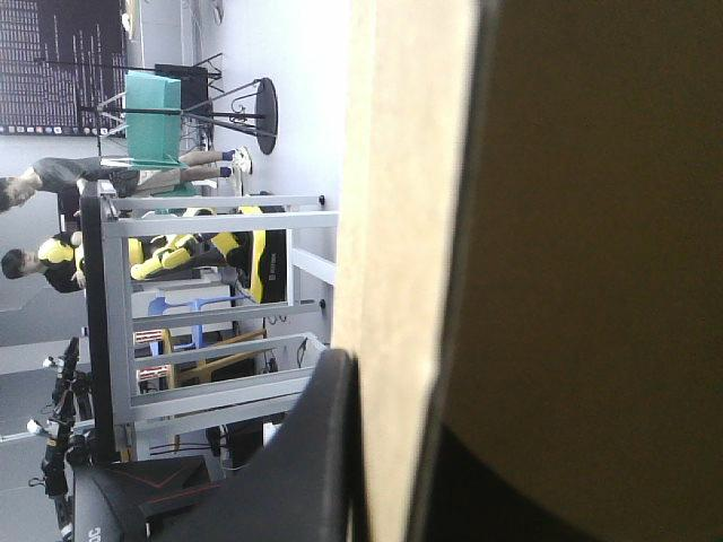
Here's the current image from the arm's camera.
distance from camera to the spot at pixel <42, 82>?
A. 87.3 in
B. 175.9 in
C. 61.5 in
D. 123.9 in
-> B
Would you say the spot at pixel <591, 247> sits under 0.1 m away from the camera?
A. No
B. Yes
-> B
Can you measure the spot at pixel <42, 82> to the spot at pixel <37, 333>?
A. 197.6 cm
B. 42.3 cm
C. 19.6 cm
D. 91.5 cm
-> A
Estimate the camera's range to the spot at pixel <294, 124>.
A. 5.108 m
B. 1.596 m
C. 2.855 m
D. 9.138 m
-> C
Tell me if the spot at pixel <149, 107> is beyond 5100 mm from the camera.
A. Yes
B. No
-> B
